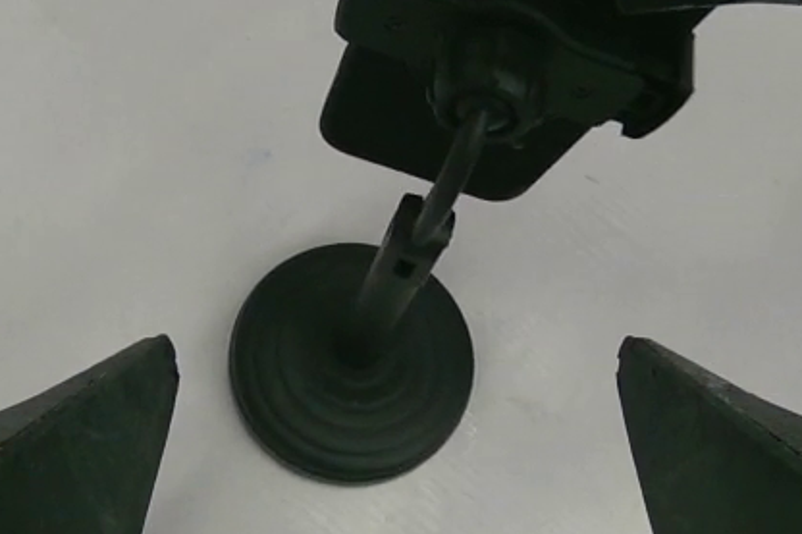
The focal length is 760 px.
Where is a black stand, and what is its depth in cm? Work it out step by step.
Pixel: (349, 363)
Edges: (257, 289), (451, 300)
Span in pixels = sqrt((451 - 257)^2 + (300 - 289)^2) = 194 px
Actual span: about 9.1 cm
Distance = focal length * actual span / span in pixels = 760 * 9.1 / 194 = 35.6 cm
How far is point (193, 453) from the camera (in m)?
0.331
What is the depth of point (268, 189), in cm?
38.1
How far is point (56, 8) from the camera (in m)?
0.404
